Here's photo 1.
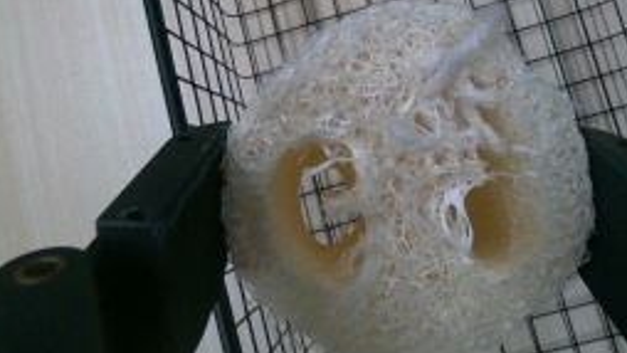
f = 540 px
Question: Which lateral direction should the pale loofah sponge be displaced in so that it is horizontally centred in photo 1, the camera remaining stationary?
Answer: left

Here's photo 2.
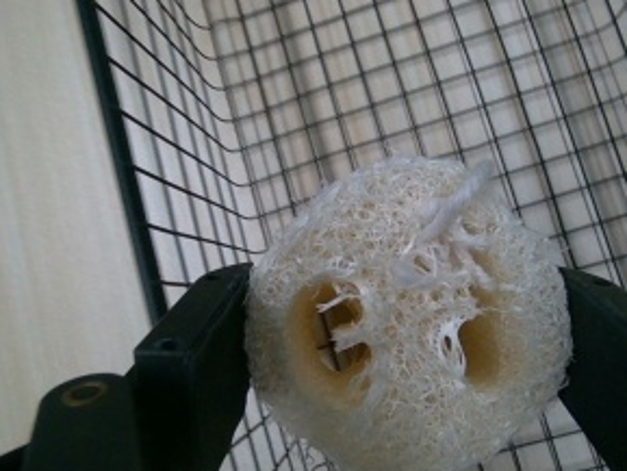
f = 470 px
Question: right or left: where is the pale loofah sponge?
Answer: right

